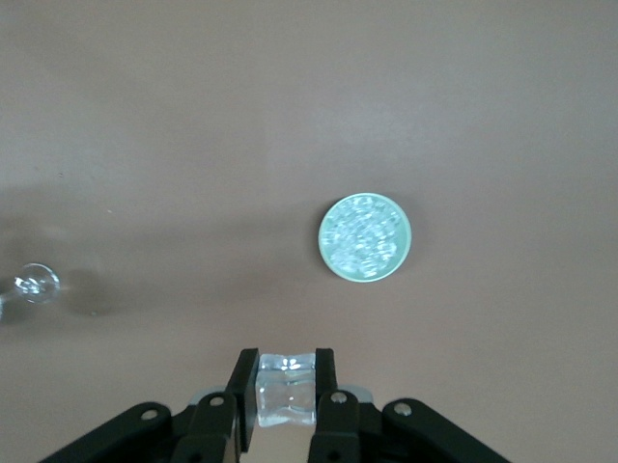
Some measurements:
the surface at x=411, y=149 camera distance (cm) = 58.5
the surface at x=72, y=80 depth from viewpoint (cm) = 57.2
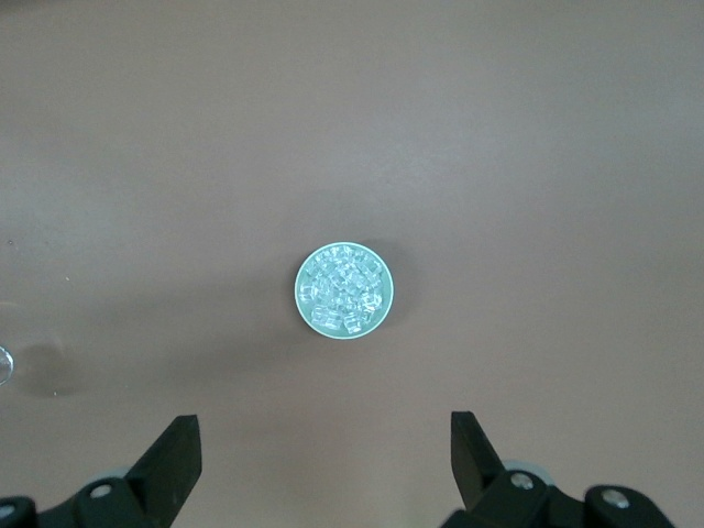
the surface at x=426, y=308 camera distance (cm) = 64.1
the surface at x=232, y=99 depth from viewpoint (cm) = 59.8
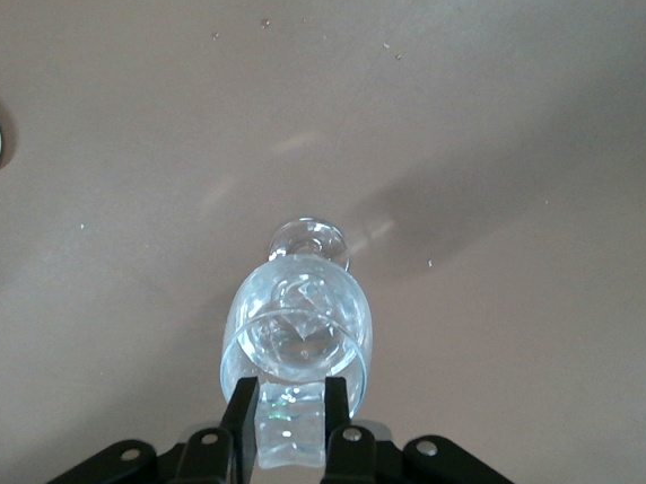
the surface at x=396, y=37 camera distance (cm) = 33.8
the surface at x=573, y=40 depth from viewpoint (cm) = 33.8
